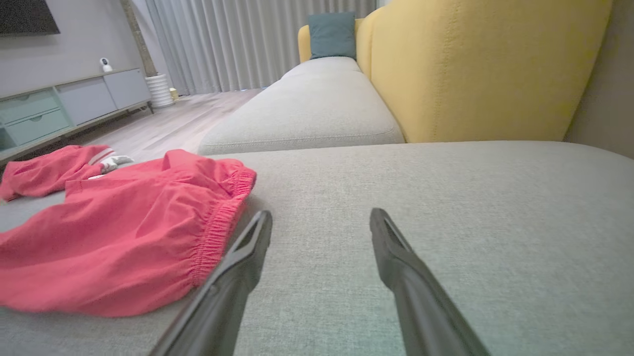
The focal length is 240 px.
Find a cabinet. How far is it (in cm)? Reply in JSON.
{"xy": [59, 104], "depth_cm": 181.0}
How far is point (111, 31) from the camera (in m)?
2.572
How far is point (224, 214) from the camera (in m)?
0.204
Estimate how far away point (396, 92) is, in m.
0.740
